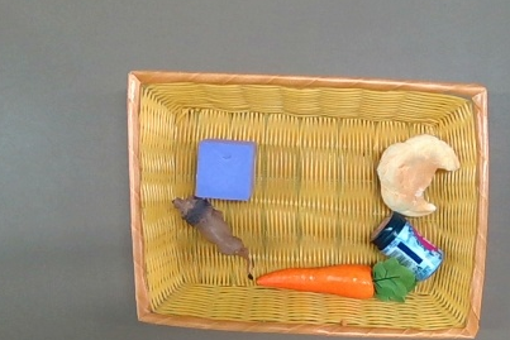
Estimate the yellow wicker basket's real width, not how big it looks in the image. Report lengths in inches. Leave out the unit.

15.5

Estimate the camera's range to the yellow wicker basket. Report lengths in inches. Leave out the unit.

23.3

